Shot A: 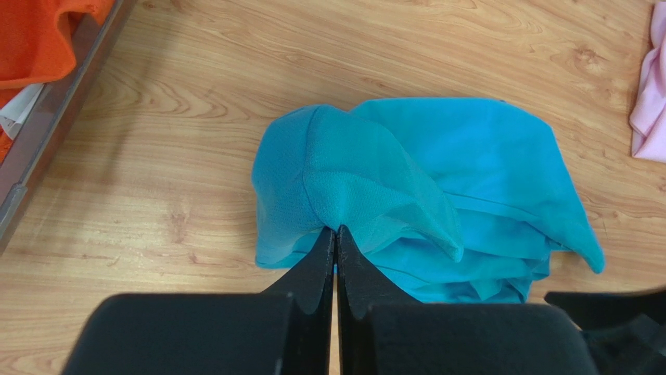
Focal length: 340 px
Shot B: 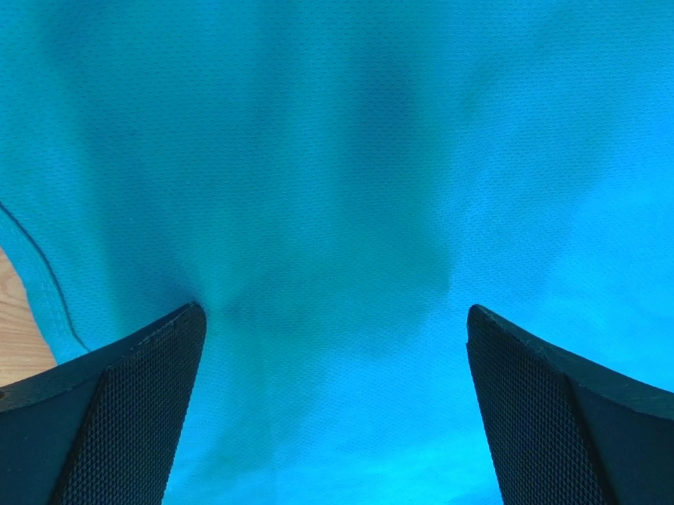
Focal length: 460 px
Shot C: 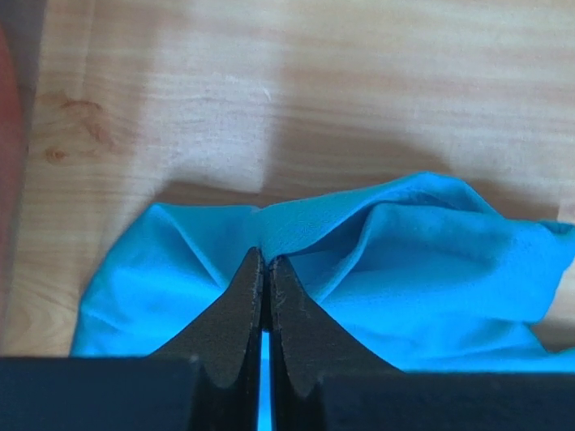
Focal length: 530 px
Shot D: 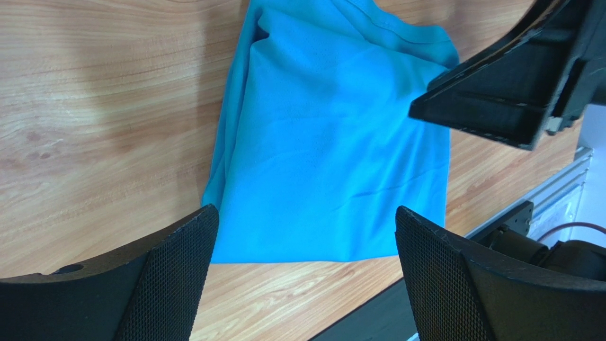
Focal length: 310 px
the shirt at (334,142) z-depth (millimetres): 245
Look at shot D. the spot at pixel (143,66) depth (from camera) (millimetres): 179
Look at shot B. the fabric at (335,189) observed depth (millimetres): 139
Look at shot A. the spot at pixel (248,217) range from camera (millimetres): 291
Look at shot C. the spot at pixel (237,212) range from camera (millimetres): 189
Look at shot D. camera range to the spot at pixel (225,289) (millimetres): 259
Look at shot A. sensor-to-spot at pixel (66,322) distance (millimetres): 252
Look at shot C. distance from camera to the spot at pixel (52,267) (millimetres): 209
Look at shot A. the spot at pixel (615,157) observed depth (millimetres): 435
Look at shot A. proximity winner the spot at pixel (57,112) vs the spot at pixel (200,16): spot at pixel (57,112)
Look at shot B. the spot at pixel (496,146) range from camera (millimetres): 140
